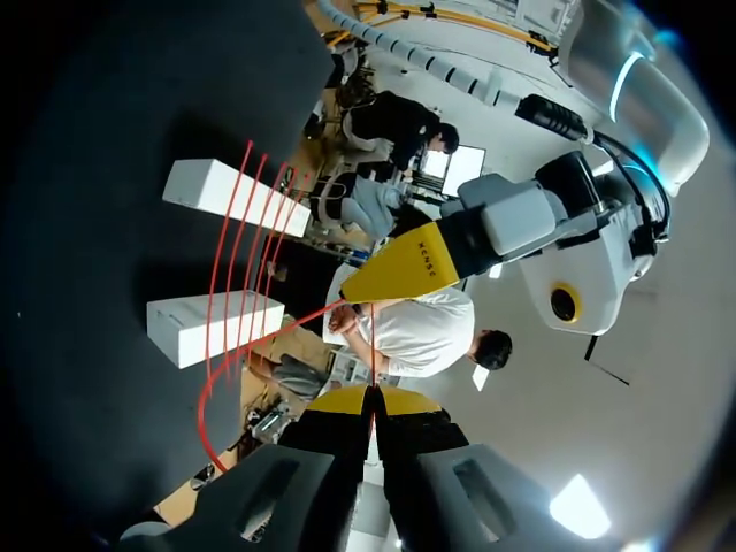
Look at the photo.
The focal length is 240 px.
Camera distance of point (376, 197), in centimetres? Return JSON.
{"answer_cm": 129.1}
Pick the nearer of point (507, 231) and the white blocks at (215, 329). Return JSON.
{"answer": "point (507, 231)"}
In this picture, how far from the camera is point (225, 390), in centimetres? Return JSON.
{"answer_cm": 50.5}
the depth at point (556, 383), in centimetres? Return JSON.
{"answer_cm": 157.5}
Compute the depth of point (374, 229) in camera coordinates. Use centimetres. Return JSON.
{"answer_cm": 132.2}
